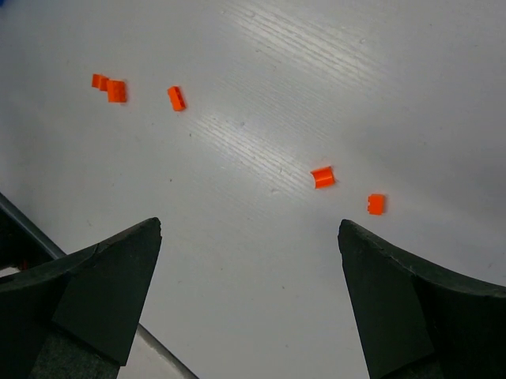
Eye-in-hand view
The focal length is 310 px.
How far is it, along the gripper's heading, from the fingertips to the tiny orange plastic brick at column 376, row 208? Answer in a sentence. For the fingertips to be even with the tiny orange plastic brick at column 376, row 208, the arm must advance 0.07 m.
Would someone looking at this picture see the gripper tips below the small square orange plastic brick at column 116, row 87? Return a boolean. True.
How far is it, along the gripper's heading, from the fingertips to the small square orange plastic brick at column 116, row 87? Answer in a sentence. For the fingertips to be even with the small square orange plastic brick at column 116, row 87, the arm must advance 0.22 m.
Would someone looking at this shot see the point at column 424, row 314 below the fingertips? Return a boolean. True.
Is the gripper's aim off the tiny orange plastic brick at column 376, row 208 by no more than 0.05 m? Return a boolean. false
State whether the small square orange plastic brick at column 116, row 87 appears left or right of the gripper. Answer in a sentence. With respect to the fingers, the small square orange plastic brick at column 116, row 87 is located on the left.
